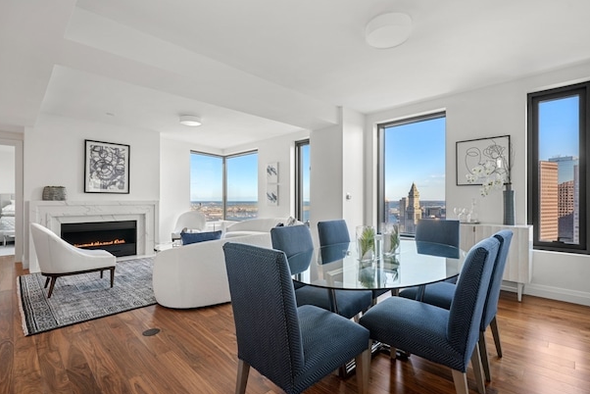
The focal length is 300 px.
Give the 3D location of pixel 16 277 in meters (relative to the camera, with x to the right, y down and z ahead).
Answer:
(-4.04, 1.17, 4.35)

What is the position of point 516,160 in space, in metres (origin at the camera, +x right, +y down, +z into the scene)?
(2.66, -0.44, 3.52)

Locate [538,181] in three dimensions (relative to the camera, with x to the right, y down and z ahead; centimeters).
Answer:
(287, -18, 346)

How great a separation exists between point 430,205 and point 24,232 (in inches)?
255

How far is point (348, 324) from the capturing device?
1566mm

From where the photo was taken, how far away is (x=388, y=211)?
4879 mm

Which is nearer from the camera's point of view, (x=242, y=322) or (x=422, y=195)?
(x=242, y=322)

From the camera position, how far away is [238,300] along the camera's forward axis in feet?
4.76

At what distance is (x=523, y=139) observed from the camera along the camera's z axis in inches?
137

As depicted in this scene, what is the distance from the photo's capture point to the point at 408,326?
1553mm

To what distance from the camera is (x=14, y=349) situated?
7.51 ft

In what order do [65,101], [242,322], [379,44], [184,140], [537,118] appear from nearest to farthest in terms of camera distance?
[242,322] < [379,44] < [537,118] < [65,101] < [184,140]

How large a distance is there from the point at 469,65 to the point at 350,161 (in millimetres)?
1996

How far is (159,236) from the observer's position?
627cm

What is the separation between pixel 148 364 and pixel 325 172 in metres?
3.47

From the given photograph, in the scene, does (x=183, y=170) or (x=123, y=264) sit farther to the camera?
(x=183, y=170)

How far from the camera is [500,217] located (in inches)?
143

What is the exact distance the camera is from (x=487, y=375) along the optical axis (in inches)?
72.5

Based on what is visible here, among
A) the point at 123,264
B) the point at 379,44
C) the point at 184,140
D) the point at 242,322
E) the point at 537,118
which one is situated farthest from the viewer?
the point at 184,140

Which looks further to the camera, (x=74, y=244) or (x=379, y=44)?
(x=74, y=244)

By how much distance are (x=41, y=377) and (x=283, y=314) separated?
1.88m

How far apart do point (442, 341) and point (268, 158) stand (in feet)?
19.1

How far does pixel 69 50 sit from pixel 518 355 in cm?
408
